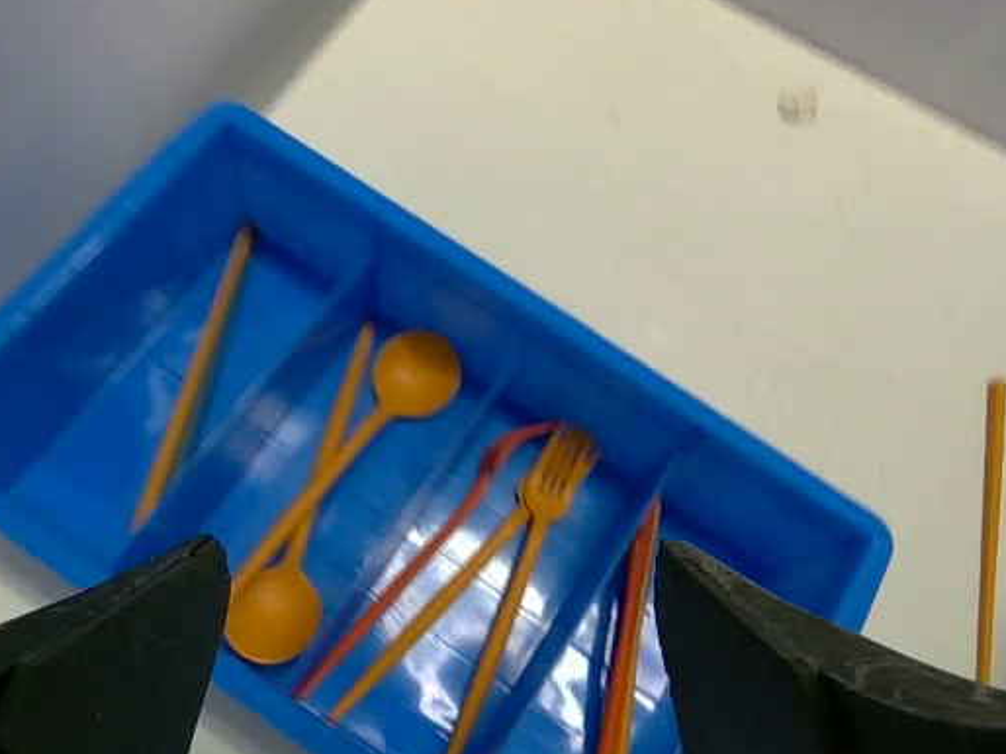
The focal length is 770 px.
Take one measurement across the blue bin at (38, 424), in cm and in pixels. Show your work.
Real span ≈ 19.8 cm
Edge pixels: (273, 724), (547, 304)
Span in the image = √((547 − 273)² + (724 − 304)²) = 501 px
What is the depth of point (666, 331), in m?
0.424
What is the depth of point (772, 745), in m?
0.091
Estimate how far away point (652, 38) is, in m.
0.485
